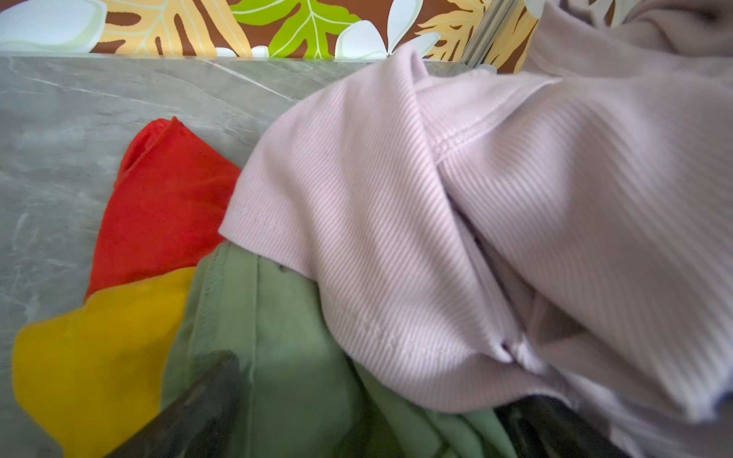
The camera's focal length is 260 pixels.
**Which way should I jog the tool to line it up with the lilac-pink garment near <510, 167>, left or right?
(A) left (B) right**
B

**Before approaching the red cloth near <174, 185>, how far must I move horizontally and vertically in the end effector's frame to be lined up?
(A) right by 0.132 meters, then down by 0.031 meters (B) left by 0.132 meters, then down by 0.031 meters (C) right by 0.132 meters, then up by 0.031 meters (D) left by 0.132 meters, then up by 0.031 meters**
D

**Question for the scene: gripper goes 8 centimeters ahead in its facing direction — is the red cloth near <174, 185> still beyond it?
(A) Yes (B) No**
A

